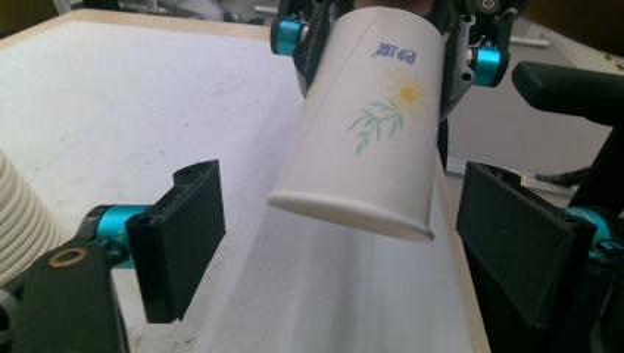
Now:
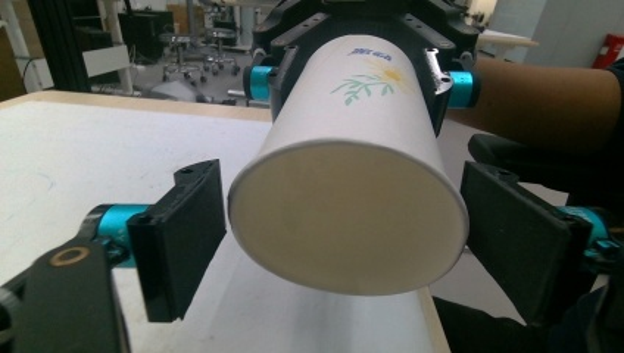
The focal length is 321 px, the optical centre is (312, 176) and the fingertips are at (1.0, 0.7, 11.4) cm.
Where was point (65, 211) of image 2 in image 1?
[129, 130]
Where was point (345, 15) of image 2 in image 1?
out of view
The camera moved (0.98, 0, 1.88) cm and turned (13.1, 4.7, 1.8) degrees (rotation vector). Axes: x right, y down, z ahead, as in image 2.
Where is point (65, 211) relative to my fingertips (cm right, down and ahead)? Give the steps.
Same point in image 1: (129, 130)
Lens distortion: small
Without the rotation = (129, 130) rotated by (-13.1, -4.7, -1.8) degrees = (93, 210)
Shift in x = 93 − 65 = 28 px
Pixels from centre = 93 − 312 = -219 px
Depth = (focal length × move right − pixels from centre × move ahead) / shift = (321 × 0.98 − (-219) × 1.88) / 28 = (314.58 − (-411.72)) / 28 = 726.3 / 28 = 25.9 cm
Right of the camera ≈ -20.2 cm
Down from the camera ≈ 2.9 cm
From the fingertips = (right, down, depth) − fingertips = (-20.2, 2.9, 25.9) − (1.0, 0.7, 11.4) = (-21.2, 2.2, 14.5) cm
Between the fingers? no
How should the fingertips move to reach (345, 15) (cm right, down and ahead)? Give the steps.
Same point in image 1: out of view, so can't triangulate
Depth by eye ≈ 17.9 cm
Right of the camera = (x − centre x) × depth / focal length = (345 − 312) × 17.9 / 321 = 1.8 cm
Down from the camera = (y − centre y) × depth / focal length = (15 − 176) × 17.9 / 321 = -9.0 cm
From the fingertips = (right, down, depth) − fingertips = (1.8, -9.0, 17.9) − (1.0, 0.7, 11.4) = (0.8, -9.7, 6.5) cm
Between the fingers? no
